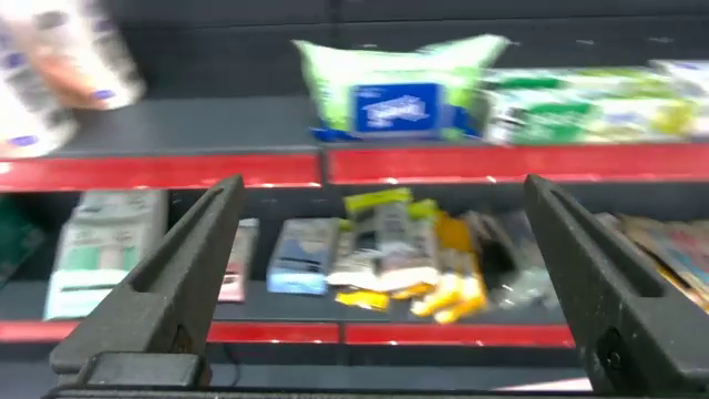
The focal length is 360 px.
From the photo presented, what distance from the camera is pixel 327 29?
0.63 meters

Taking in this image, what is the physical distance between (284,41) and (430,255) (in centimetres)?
49.3

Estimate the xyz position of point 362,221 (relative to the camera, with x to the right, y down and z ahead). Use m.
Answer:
(0.027, 0.050, 0.822)

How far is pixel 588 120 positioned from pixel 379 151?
227mm

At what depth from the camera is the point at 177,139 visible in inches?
17.85

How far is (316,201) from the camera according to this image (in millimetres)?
884

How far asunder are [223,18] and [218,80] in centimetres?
11.6

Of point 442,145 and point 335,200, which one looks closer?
point 442,145

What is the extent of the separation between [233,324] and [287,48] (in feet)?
1.76

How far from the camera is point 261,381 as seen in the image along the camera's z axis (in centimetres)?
103.8

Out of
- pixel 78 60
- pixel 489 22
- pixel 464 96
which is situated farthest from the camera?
pixel 489 22

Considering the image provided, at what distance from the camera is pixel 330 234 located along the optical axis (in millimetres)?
833

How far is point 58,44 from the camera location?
1.512 feet

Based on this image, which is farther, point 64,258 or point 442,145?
point 64,258

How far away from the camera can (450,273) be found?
0.74 meters

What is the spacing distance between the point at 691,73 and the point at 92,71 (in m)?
0.74

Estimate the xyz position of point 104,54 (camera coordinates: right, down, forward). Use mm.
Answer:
(-327, -191, 489)

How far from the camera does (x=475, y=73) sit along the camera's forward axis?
0.37 meters

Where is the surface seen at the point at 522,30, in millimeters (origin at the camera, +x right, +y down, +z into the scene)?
(290, -284, 616)

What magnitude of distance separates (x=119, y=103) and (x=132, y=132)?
0.09m

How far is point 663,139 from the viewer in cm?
41.4

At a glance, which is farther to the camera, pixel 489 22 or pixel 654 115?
pixel 489 22

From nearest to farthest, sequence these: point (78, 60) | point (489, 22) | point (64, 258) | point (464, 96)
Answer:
point (464, 96) → point (78, 60) → point (489, 22) → point (64, 258)
